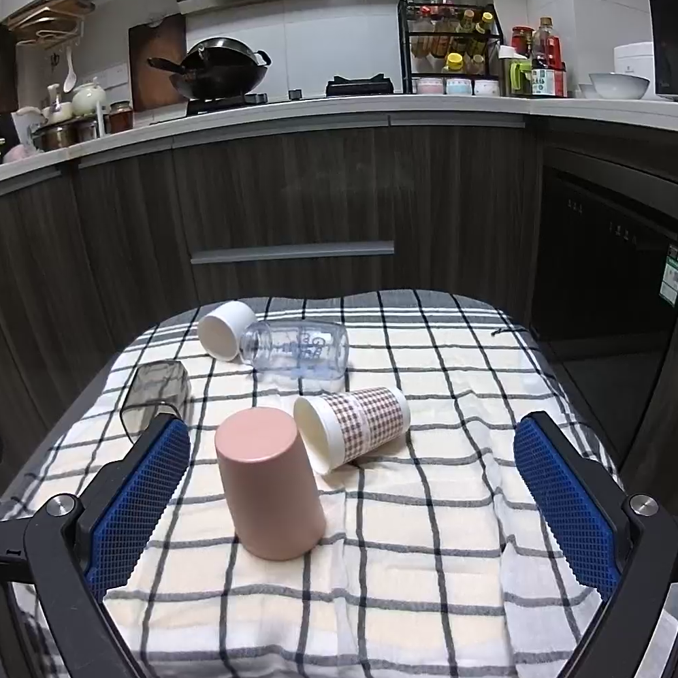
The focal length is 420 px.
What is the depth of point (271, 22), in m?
1.348
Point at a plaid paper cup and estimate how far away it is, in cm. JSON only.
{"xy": [355, 422], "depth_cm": 35.3}
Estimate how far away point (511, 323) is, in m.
0.600
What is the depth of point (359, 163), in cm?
104.9
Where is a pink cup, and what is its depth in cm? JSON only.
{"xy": [269, 483], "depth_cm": 24.9}
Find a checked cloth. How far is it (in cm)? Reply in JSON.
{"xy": [412, 568], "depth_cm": 26.7}
